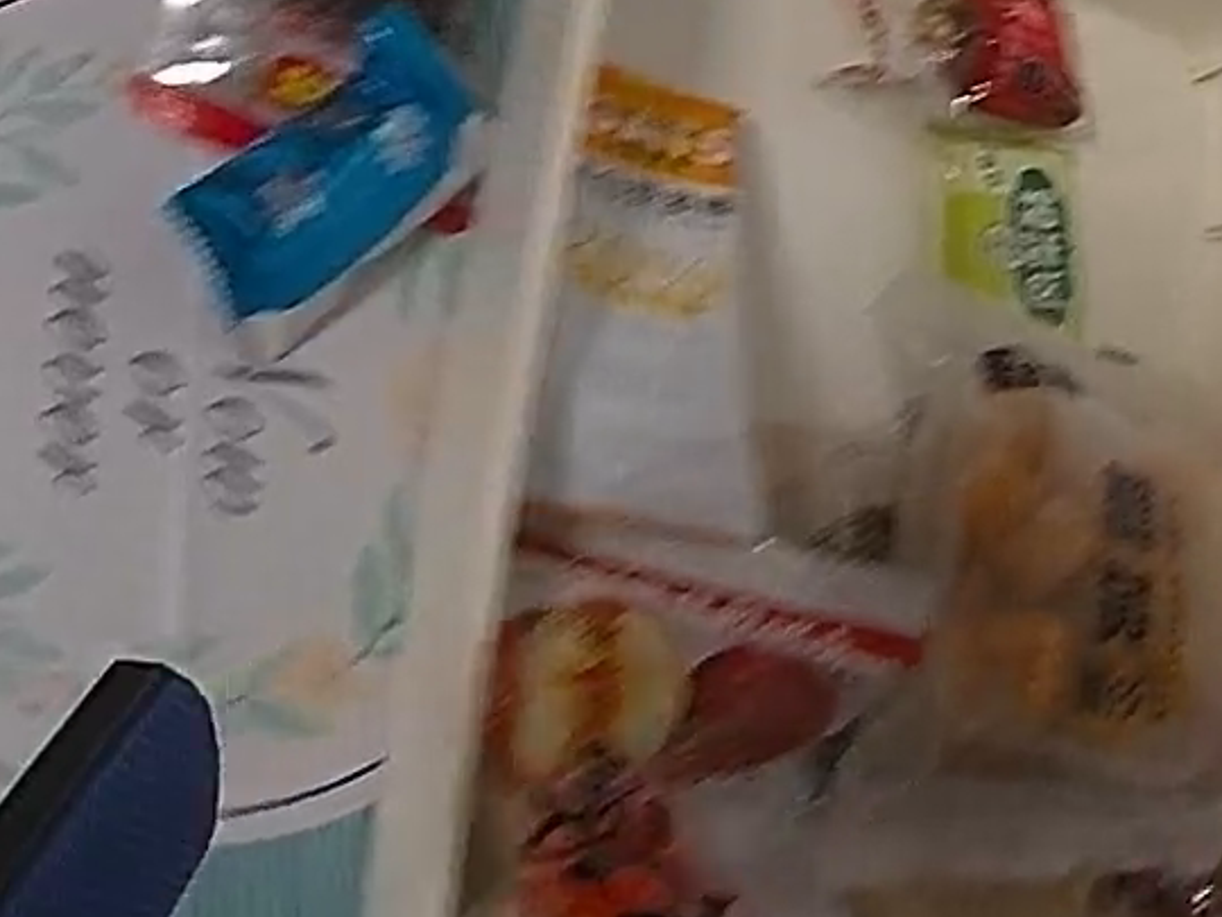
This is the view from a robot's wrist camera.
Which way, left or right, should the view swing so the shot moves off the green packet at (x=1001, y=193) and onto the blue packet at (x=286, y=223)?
Left
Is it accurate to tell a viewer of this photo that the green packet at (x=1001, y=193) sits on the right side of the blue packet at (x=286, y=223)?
Yes
